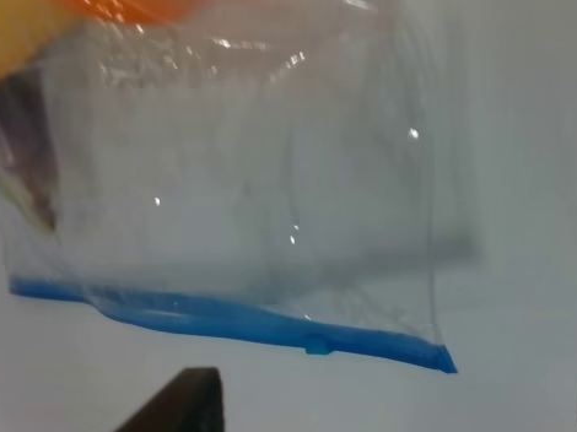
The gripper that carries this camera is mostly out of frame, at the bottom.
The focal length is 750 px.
To line up with the bag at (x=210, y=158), the gripper must shift left.
Laterally, the blue strip lies away from the gripper tips by 35 mm left.
The distance between the lens and the blue strip is 282 mm.
Measured along the approach axis, the fingertips are short of the bag by 185 mm.
